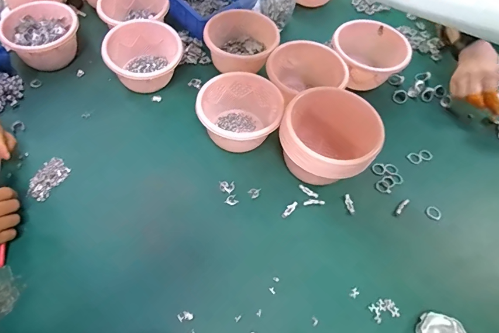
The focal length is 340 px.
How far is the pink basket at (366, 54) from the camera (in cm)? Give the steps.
Endpoints: (332, 47), (412, 47)
True size ≈ 16.6 cm
Size in the image = 412 - 332 = 80 px
Depth = focal length * true size / size in the image = 340 * 16.6 / 80 = 70.6 cm
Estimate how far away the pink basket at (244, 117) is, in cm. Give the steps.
Endpoints: (194, 108), (284, 108)
True size ≈ 16.6 cm
Size in the image = 284 - 194 = 90 px
Depth = focal length * true size / size in the image = 340 * 16.6 / 90 = 62.7 cm
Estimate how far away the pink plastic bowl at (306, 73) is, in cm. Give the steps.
Endpoints: (268, 79), (342, 59)
True size ≈ 15.1 cm
Size in the image = sqrt((342 - 268)^2 + (79 - 59)^2) = 77 px
Depth = focal length * true size / size in the image = 340 * 15.1 / 77 = 66.7 cm
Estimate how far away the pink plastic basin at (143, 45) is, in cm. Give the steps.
Endpoints: (100, 53), (183, 53)
True size ≈ 16.5 cm
Size in the image = 183 - 100 = 83 px
Depth = focal length * true size / size in the image = 340 * 16.5 / 83 = 67.6 cm
